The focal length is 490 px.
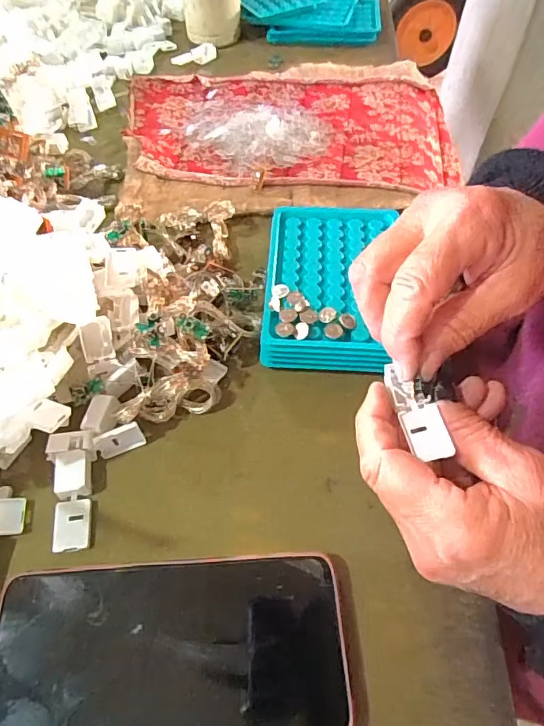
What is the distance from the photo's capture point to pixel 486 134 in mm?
1313

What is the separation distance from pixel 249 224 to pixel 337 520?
0.816 ft

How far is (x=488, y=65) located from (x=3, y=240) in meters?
1.356

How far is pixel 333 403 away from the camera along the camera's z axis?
0.320 metres

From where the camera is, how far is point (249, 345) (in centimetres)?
34.6

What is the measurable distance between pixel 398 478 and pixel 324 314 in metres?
0.128

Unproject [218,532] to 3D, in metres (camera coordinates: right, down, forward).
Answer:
(-0.030, 0.093, 0.278)

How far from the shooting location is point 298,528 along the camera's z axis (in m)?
0.280

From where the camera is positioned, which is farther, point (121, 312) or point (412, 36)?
point (412, 36)

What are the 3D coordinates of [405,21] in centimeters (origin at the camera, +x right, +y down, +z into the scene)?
(46.0, -118.0, 165.0)

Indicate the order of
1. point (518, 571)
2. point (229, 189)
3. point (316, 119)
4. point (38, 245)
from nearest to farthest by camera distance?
1. point (518, 571)
2. point (38, 245)
3. point (229, 189)
4. point (316, 119)

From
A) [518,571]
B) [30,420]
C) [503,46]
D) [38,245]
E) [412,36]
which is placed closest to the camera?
[518,571]

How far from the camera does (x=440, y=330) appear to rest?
24.6 cm

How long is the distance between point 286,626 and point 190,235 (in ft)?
0.921

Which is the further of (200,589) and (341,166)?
(341,166)

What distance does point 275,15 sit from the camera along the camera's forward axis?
1.850 ft

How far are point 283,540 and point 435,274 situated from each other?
0.162 metres

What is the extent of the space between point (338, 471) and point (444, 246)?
0.142m

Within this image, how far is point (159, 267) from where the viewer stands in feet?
1.096

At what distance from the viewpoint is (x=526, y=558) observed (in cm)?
20.4

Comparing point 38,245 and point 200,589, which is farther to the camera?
point 38,245

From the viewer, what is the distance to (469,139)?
1.351 m

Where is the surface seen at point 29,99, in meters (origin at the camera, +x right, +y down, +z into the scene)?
(-0.243, -0.263, 0.473)
